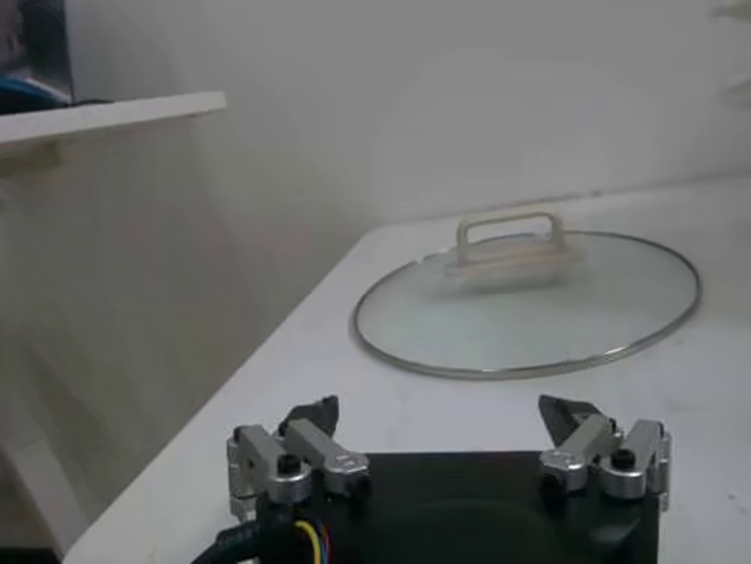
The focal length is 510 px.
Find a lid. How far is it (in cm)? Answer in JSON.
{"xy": [526, 304], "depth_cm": 40.9}
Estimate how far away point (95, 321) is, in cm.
93.3
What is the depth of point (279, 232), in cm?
80.2
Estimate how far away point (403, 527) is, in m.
0.137
